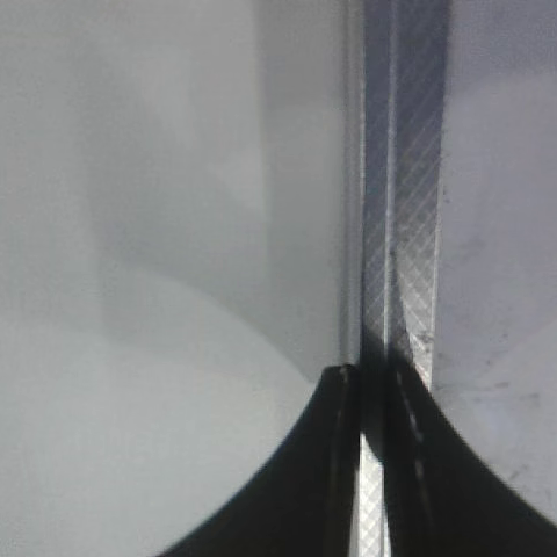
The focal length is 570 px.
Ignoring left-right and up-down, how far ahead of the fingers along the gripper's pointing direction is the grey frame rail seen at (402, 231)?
The grey frame rail seen at (402, 231) lies ahead of the gripper tips, along the gripper axis, by 1.4 cm.
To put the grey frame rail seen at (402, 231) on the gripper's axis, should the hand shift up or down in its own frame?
To aim directly at the grey frame rail seen at (402, 231), the end effector must shift, in its own frame, up.
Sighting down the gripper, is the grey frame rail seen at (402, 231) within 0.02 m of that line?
No.
